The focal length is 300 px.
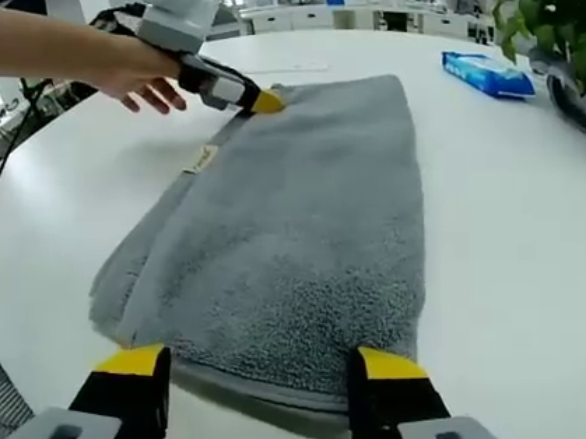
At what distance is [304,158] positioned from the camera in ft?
0.723

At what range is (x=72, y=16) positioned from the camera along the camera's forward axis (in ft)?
8.662

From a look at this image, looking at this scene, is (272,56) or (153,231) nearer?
(153,231)

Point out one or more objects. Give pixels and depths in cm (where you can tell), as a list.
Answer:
- towel [298,204]: 18.3 cm
- table [550,262]

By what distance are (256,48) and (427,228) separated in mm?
740

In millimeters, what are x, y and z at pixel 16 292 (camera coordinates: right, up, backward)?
(-239, -68, -167)

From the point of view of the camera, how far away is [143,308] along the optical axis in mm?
138

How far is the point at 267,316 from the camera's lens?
0.422ft

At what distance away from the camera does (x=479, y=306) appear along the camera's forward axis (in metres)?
0.135

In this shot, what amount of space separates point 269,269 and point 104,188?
22.9 cm

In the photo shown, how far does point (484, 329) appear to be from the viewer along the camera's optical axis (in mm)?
125

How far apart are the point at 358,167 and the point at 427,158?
0.280 ft

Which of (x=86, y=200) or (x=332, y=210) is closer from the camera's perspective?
(x=332, y=210)

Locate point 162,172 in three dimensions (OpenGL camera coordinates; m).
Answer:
(-0.127, 0.046, -0.267)

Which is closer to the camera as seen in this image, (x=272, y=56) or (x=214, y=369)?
(x=214, y=369)

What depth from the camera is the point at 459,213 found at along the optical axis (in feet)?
0.617

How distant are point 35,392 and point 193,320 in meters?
0.129

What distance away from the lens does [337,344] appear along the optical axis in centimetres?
11.8
